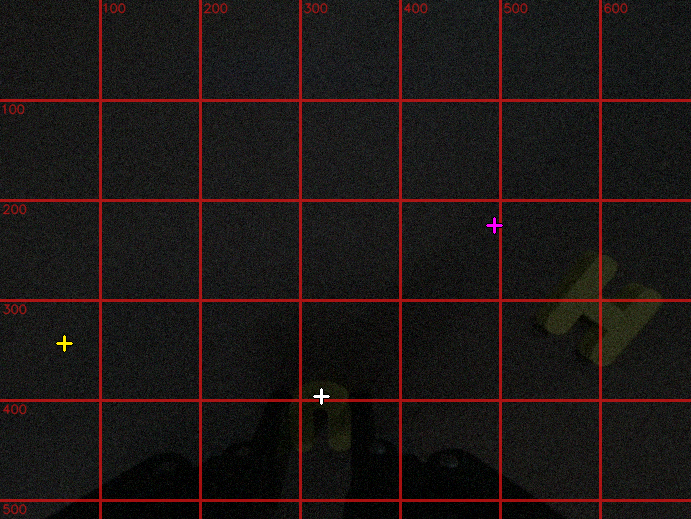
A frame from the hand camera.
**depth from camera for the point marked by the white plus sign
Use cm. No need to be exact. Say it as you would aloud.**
Fifteen centimetres

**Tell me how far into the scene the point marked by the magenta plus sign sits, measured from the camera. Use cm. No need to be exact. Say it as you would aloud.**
Fourteen centimetres

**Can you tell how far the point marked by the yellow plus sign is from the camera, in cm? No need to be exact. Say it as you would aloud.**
Fifteen centimetres

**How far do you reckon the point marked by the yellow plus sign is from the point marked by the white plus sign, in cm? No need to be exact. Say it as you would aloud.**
Ten centimetres

